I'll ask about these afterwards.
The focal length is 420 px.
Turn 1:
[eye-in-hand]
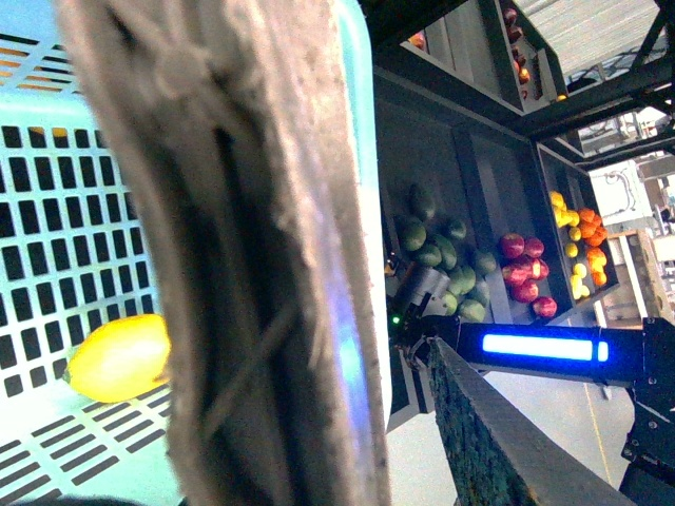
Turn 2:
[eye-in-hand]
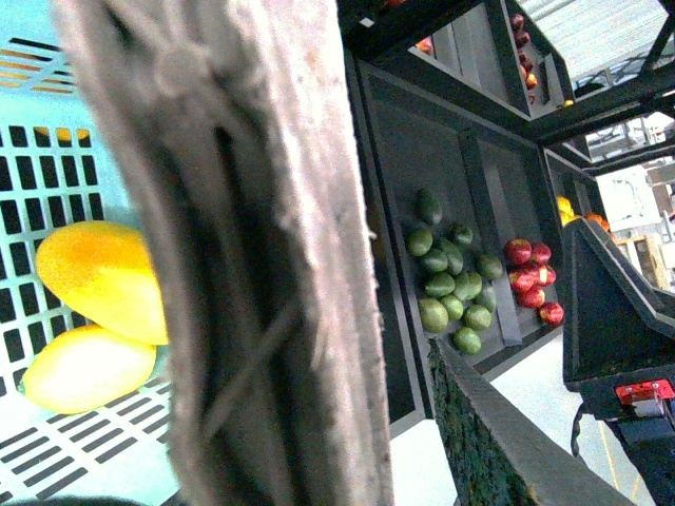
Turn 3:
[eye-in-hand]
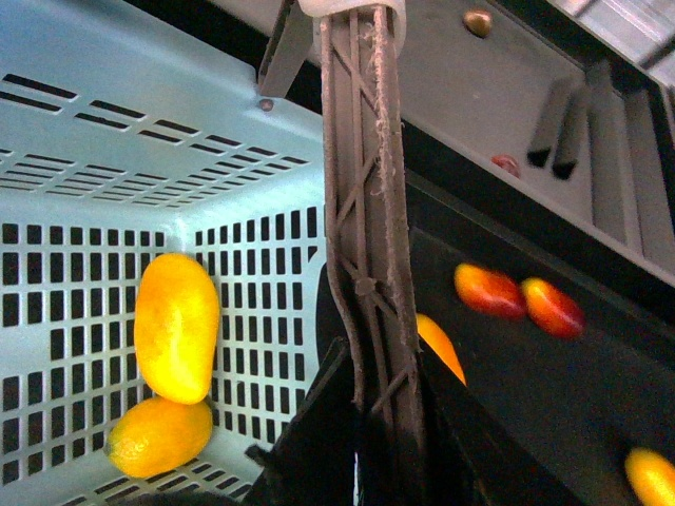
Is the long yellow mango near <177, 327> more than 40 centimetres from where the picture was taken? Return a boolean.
false
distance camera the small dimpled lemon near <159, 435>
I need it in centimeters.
The camera is 30.2 centimetres from the small dimpled lemon near <159, 435>.
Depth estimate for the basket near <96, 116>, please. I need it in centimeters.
18.2 centimetres.
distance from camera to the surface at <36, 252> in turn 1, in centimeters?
The depth is 28.4 centimetres.
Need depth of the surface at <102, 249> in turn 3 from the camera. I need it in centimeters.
Roughly 32.8 centimetres.
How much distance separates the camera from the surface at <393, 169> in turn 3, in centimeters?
Maybe 8.3 centimetres.
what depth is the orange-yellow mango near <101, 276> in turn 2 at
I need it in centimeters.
About 25.0 centimetres from the camera.
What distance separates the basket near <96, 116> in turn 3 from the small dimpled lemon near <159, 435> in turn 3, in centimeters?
About 22.6 centimetres, straight-line.
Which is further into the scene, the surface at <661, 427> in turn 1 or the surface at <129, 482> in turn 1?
Looks like the surface at <661, 427> in turn 1.
